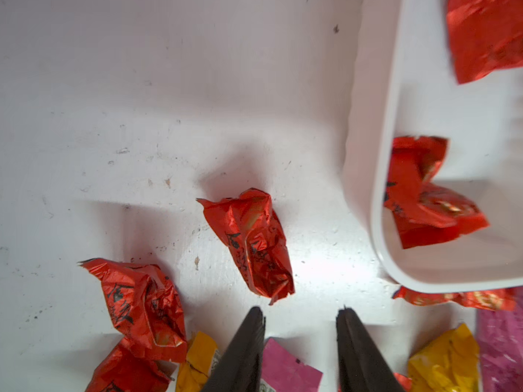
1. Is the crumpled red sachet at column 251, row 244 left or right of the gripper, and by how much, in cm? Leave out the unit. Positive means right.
-3.1
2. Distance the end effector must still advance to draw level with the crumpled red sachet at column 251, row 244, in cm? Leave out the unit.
6.5
